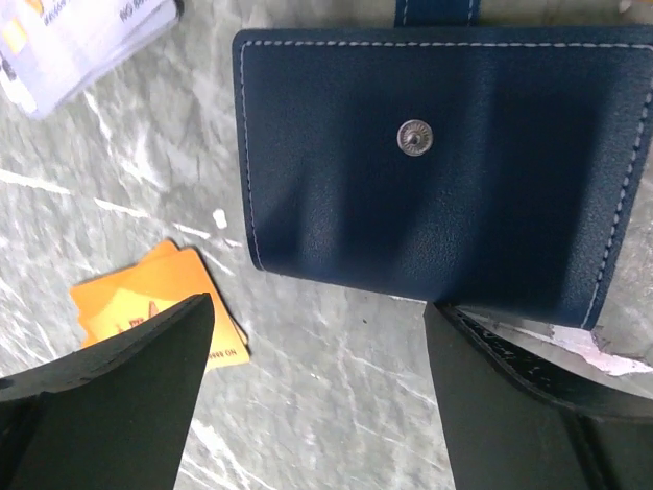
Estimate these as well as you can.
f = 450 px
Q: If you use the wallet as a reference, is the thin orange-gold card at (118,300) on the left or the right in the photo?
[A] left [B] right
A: A
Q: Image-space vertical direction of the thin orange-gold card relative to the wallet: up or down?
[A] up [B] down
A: B
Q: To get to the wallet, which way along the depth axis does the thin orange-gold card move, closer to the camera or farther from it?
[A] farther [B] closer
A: B
